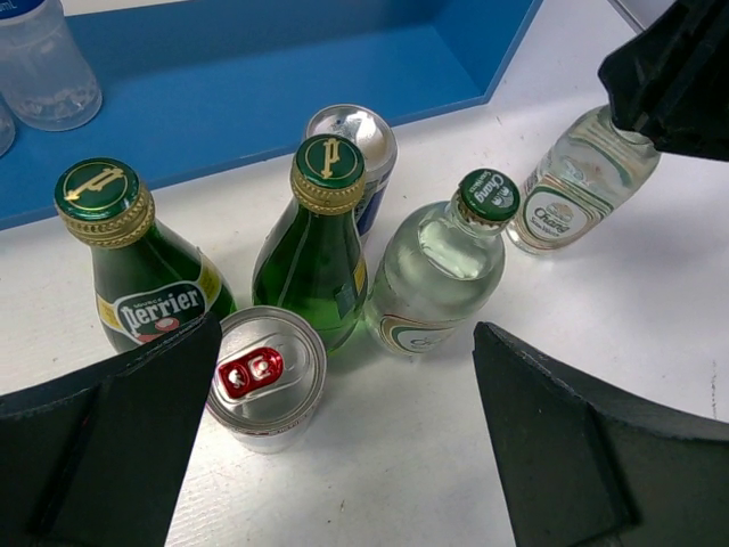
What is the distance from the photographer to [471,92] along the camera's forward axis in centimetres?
44.7

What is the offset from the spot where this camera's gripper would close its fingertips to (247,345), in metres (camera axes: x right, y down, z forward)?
(-0.041, 0.010, 0.031)

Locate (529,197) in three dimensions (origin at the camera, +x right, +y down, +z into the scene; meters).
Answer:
(0.130, -0.062, 0.348)

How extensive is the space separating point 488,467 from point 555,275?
0.568ft

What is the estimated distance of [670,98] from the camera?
0.701 ft

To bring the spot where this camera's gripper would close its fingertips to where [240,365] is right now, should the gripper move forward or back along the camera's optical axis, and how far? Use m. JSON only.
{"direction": "forward", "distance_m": 0.027}

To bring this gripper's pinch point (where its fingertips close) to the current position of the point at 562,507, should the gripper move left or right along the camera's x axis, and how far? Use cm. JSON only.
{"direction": "right", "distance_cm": 4.3}

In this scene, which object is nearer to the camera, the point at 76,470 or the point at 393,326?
the point at 76,470

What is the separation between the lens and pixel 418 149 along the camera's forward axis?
416 millimetres

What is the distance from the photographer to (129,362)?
10.1 cm

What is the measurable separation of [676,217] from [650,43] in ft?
0.85

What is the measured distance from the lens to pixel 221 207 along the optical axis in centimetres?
35.5

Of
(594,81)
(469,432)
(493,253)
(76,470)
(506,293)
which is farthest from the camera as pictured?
(594,81)

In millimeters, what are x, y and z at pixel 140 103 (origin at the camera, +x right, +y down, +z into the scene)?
(-188, -146, 373)

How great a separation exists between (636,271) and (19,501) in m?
0.45

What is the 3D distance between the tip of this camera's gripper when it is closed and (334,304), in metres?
0.08

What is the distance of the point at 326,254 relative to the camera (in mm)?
198

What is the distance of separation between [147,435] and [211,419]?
201 millimetres

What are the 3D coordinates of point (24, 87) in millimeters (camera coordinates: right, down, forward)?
(-238, -133, 310)

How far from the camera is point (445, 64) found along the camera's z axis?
45.8cm

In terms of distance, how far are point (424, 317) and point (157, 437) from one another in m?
0.17

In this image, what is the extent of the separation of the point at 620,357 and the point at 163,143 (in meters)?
0.41

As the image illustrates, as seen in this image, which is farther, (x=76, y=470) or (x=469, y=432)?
(x=469, y=432)

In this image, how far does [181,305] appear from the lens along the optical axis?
0.19 metres

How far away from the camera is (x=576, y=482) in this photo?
78mm

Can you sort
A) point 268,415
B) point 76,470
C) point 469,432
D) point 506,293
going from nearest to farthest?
point 76,470 < point 268,415 < point 469,432 < point 506,293

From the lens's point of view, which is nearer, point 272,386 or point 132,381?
point 132,381
